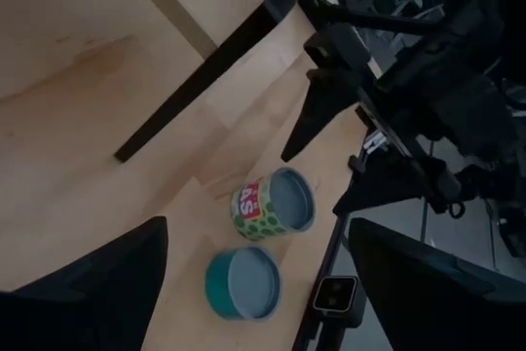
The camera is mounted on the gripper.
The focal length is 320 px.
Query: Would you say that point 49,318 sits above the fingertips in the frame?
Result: No.
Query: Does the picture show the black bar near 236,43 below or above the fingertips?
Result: Above.
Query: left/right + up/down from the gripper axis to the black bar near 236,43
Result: Left: 1.0 centimeters; up: 6.4 centimeters.
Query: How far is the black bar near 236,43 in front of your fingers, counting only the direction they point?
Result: Approx. 5.8 centimeters.
